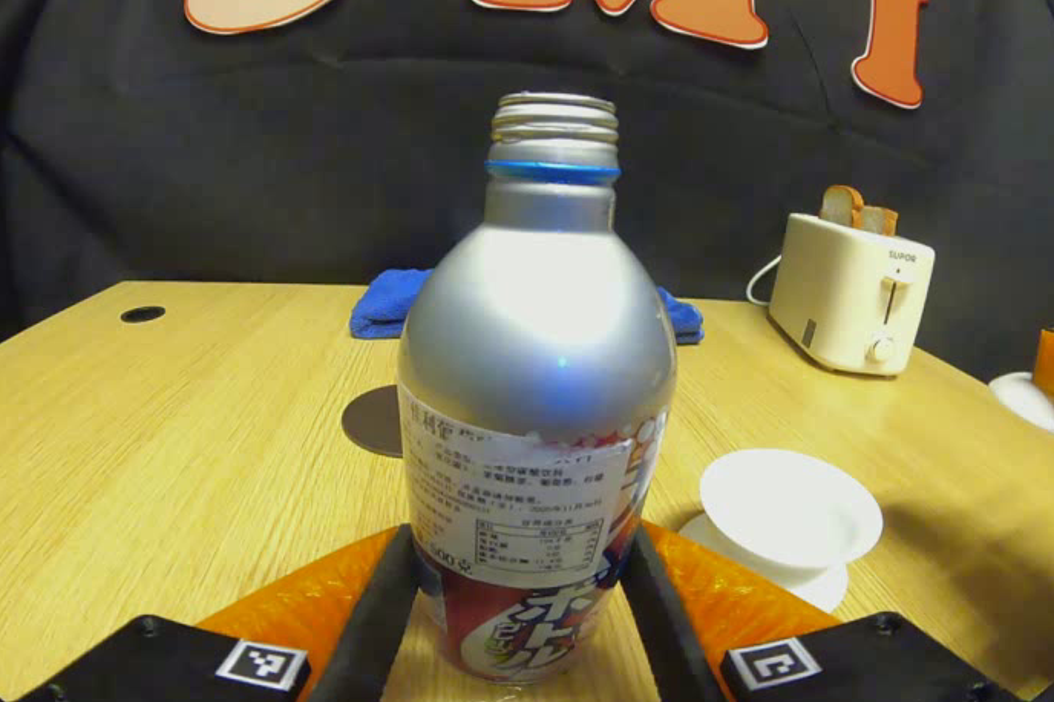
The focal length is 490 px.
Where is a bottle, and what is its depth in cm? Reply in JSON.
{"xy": [540, 370], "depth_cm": 8.1}
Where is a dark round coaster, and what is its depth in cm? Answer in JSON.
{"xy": [368, 420], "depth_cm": 27.8}
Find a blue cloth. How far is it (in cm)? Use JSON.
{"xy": [382, 305], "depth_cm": 41.2}
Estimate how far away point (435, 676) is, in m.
0.125
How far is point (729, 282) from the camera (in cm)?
57.0
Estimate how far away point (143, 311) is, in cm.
40.5
